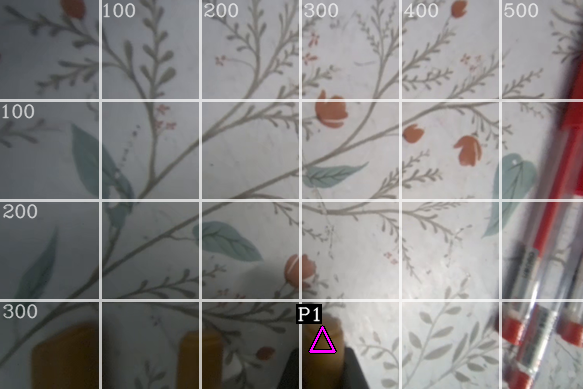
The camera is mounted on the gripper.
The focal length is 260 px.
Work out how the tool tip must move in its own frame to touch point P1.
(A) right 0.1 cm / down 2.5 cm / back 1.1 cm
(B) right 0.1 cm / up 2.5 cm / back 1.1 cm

B

